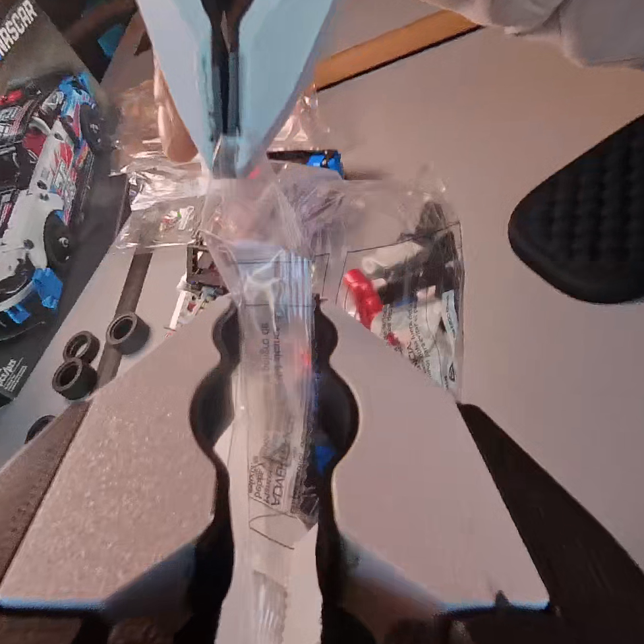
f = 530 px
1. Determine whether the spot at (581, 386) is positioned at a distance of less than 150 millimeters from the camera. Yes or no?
no
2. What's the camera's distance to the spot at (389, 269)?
Somewhere near 183 millimeters.
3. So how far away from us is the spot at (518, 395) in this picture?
Roughly 376 millimeters.
